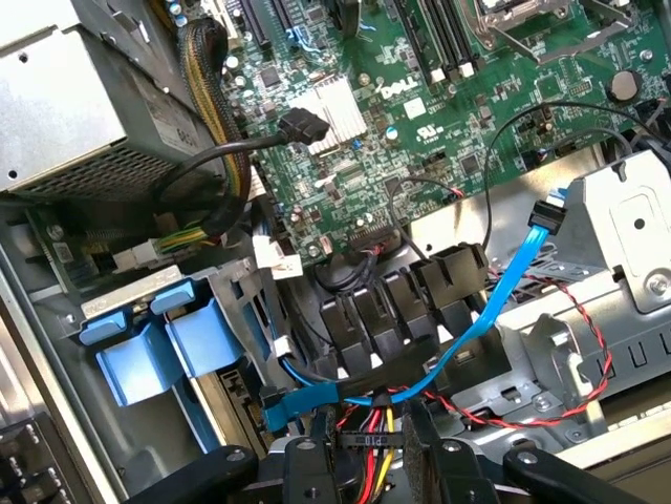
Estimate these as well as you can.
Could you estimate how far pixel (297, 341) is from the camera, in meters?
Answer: 0.254 meters
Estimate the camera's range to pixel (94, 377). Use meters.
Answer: 0.181 meters
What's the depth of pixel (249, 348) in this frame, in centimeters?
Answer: 18.4 centimeters
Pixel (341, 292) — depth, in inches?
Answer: 11.7 inches
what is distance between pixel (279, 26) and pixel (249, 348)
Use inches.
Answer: 9.1 inches
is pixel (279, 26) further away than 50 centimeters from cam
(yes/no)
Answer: no
